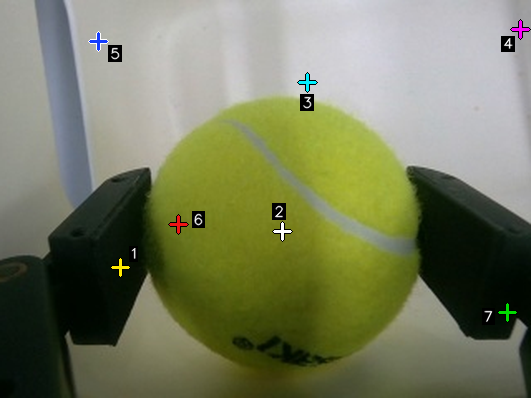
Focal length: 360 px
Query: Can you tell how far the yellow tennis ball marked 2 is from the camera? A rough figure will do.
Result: 77mm
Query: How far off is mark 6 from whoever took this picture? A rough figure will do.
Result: 82mm
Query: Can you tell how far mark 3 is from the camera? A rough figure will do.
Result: 212mm
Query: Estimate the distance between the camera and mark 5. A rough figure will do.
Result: 187mm
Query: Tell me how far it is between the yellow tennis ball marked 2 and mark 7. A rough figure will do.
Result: 50mm
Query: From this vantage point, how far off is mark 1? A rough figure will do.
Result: 78mm
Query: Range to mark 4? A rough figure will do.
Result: 219mm
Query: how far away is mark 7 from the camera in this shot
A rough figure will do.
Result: 77mm
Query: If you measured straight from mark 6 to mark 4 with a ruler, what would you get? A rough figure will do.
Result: 244mm
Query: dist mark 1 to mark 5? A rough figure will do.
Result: 157mm
